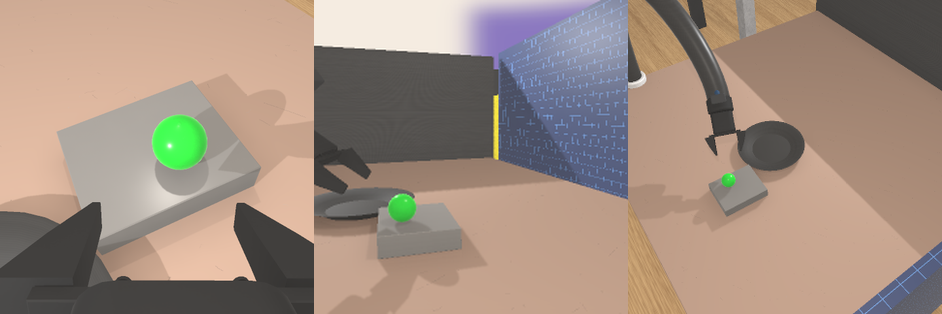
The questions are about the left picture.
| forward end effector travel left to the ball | 2 inches |
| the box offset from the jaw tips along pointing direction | 3 inches |
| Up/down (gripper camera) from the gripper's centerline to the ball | up |
